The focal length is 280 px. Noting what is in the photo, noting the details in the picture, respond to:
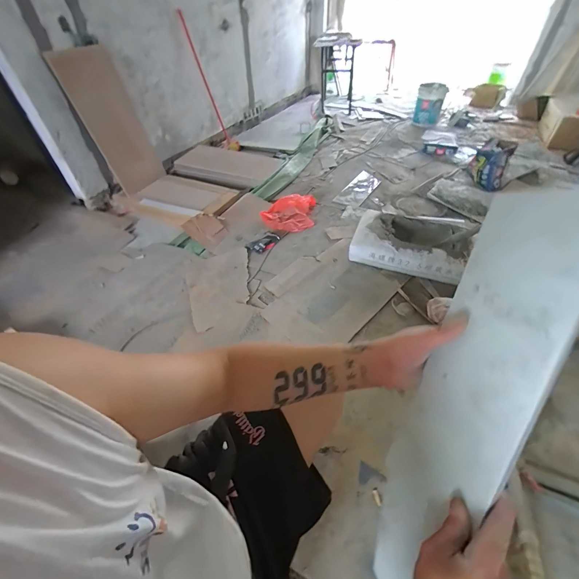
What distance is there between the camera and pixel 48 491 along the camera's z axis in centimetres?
17.7

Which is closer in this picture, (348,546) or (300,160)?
(348,546)

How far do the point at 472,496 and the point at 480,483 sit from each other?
17 millimetres

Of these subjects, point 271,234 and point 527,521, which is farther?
point 271,234

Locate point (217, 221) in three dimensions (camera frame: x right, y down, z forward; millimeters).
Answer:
(-449, -424, 1764)

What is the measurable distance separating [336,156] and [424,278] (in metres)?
1.63

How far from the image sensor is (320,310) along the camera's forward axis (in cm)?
135.9

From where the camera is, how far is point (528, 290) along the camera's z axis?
290 millimetres

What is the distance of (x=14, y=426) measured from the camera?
0.563 feet

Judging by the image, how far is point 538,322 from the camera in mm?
276

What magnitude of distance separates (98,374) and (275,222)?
5.391 ft

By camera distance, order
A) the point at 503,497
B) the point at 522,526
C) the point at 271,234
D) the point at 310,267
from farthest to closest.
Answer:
the point at 271,234 → the point at 310,267 → the point at 522,526 → the point at 503,497

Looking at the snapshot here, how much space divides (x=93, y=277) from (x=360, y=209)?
1658 mm

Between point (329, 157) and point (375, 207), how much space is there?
34.90 inches

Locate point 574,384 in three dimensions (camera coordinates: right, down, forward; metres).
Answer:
(1.026, 0.343, 1.022)

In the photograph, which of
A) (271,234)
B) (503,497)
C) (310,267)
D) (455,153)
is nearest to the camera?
(503,497)

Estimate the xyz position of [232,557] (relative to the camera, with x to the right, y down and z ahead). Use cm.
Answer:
(-6.7, 31.5, 33.4)

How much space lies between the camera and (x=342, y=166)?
2.41m

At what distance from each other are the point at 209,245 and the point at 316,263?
2.134 feet

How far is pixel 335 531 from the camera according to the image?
772 mm

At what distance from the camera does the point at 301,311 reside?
1.37m

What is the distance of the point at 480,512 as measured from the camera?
11.30 inches

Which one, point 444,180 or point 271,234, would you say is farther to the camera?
point 444,180
